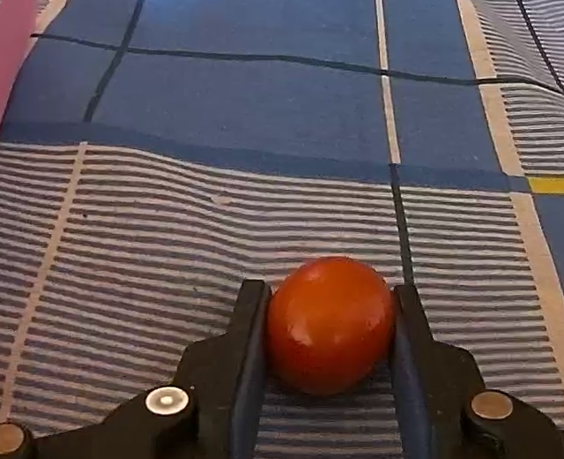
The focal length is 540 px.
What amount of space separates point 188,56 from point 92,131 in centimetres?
4.6

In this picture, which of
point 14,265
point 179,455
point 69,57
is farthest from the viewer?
point 69,57

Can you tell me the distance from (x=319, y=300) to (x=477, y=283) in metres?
0.053

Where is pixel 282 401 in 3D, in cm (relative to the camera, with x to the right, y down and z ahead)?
(0.0, 3.7, 11.3)

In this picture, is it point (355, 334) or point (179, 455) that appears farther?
point (355, 334)

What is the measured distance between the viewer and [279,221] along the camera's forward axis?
0.143 m

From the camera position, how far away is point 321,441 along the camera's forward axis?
0.108 metres

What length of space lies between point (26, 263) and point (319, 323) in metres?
0.075

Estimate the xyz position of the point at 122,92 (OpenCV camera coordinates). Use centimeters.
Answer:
(-5.2, -4.3, 16.5)

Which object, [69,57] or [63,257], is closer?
[63,257]

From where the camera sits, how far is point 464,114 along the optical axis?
0.174m

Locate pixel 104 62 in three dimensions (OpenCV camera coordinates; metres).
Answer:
(-0.062, -0.056, 0.173)

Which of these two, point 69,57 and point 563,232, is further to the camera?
point 69,57

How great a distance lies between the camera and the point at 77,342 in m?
0.116

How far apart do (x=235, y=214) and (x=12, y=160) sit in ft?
0.227

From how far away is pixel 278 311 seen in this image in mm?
108

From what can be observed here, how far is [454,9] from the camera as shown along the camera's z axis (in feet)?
0.678

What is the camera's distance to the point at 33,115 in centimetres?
15.6

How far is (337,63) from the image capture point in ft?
0.600

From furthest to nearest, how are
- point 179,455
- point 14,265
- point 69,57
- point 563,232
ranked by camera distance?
1. point 69,57
2. point 563,232
3. point 14,265
4. point 179,455

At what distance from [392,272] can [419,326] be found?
34mm

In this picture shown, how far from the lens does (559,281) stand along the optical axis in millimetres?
137
